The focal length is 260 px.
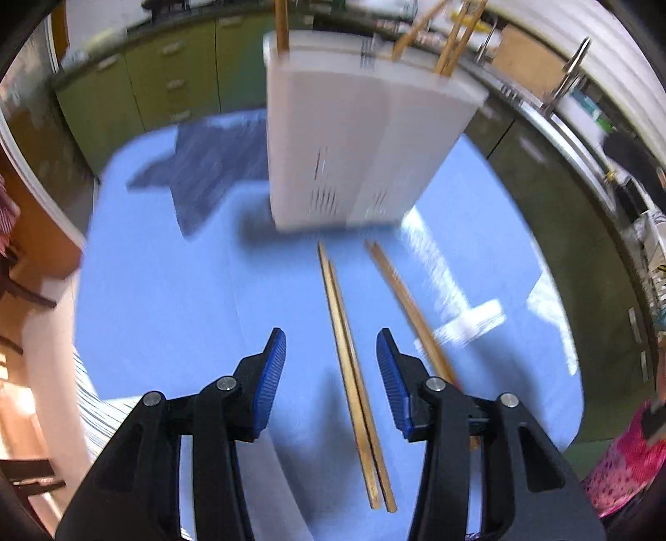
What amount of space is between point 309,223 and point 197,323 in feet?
0.429

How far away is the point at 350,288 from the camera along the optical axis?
219 mm

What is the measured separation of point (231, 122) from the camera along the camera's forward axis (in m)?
0.296

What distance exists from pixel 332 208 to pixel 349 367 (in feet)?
0.426

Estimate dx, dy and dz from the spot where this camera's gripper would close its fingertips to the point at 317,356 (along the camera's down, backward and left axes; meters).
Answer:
(0.030, -0.059, 0.009)

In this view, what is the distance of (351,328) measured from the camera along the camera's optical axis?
204 mm

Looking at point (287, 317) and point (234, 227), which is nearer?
point (287, 317)

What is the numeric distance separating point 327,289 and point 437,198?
18.6 cm

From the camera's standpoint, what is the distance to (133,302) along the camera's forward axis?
7.03 inches

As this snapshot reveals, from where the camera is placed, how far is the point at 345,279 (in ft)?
0.726

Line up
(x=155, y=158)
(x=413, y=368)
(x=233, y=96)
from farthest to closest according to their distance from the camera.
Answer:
(x=233, y=96) > (x=155, y=158) > (x=413, y=368)

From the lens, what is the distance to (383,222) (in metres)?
0.250

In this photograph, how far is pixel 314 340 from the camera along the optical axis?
195 mm

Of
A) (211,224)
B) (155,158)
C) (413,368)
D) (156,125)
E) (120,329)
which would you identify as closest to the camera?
(413,368)

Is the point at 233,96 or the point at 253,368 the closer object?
the point at 253,368

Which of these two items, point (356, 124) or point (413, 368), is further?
point (356, 124)

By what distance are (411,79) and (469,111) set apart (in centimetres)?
5.3

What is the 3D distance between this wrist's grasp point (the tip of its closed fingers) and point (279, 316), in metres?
0.078

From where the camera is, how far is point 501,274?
256 millimetres

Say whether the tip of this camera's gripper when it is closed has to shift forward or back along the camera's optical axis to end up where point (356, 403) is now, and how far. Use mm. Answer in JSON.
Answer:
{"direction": "forward", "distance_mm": 44}

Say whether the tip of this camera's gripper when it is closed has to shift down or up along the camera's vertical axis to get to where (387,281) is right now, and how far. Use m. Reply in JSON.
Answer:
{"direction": "up", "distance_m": 0.027}

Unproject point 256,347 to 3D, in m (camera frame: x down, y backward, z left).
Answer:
(0.057, -0.185, 0.056)

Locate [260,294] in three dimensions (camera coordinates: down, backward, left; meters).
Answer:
(0.017, -0.203, 0.057)

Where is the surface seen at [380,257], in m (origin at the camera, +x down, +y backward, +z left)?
(-0.015, -0.236, -0.047)

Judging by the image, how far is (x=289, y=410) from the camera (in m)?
0.168

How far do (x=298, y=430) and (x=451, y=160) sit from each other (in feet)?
1.305

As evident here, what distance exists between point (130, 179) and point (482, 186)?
493mm
